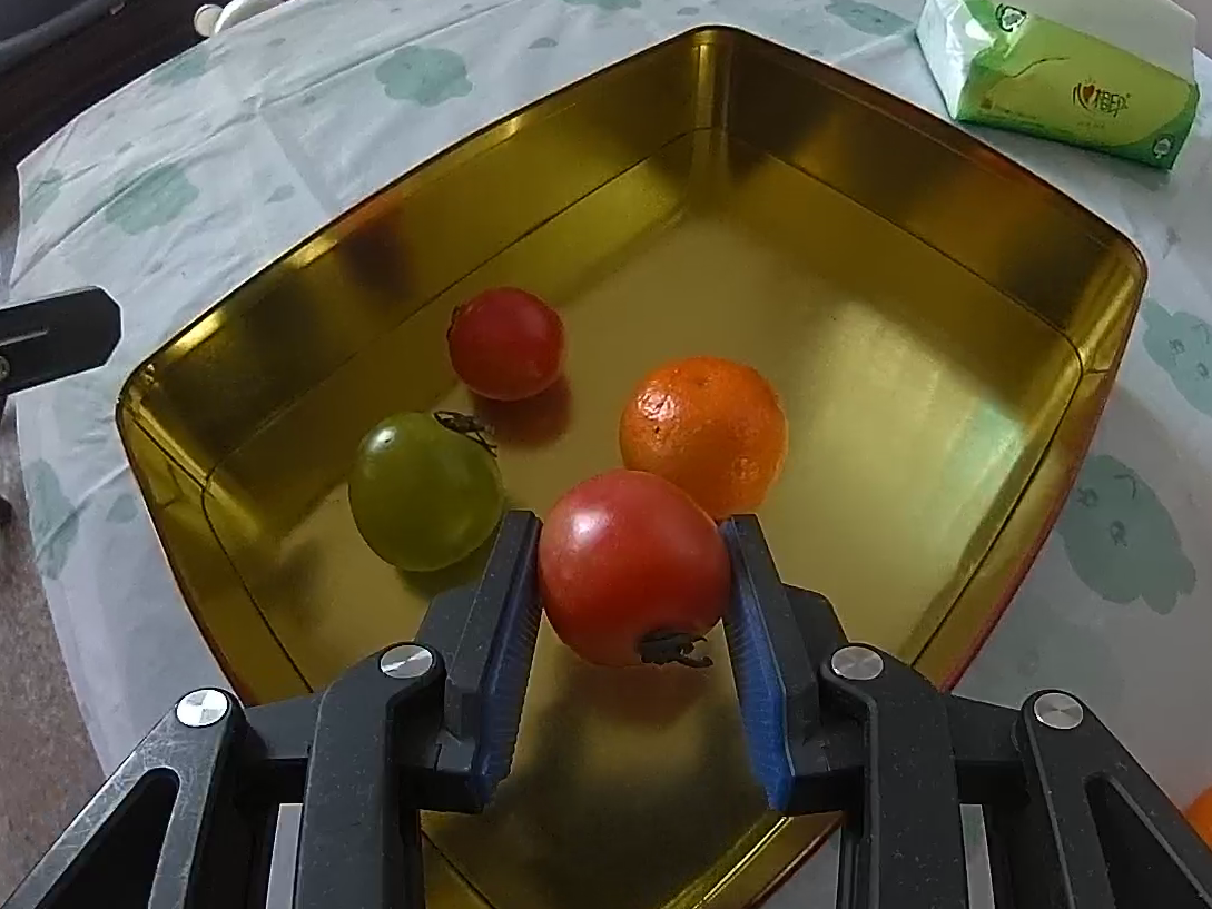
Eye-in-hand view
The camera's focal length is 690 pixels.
Could you work out the distance between the small red tomato at (505, 344) and the green tissue pack at (1060, 80)? Reply in plain English.
The distance from the small red tomato at (505, 344) to the green tissue pack is 26.2 centimeters.
Could you work out the distance between the large red tomato at (633, 566) and the gold tin at (904, 180)? Reply in plain English.
The distance from the large red tomato at (633, 566) to the gold tin is 17.5 centimeters.
Could you work out the distance between the green tomato at (425, 492) and the orange at (703, 436)? Reply in plain English.
The distance from the green tomato at (425, 492) to the orange is 6.2 centimeters.
Give me the depth of the gold tin. Reply in plain English.
The distance from the camera to the gold tin comes out to 21.5 centimeters.
Quick check: width of the small red tomato at (505, 344)? Reply in plain English.
A grasp on the small red tomato at (505, 344) requires a jaw opening of about 3.1 centimeters.
